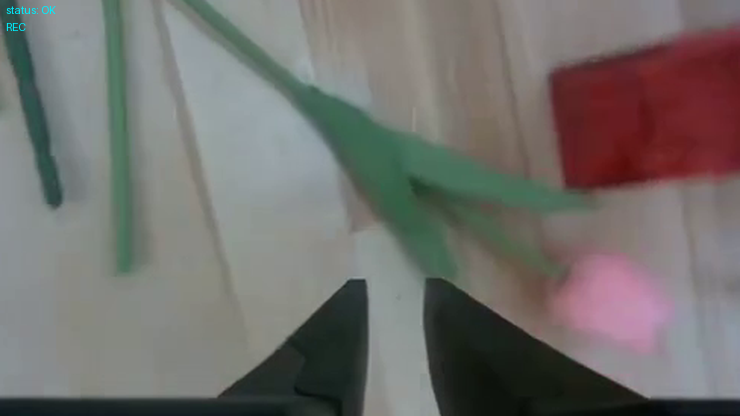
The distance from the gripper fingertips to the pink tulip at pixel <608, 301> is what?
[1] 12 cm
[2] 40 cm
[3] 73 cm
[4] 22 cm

1

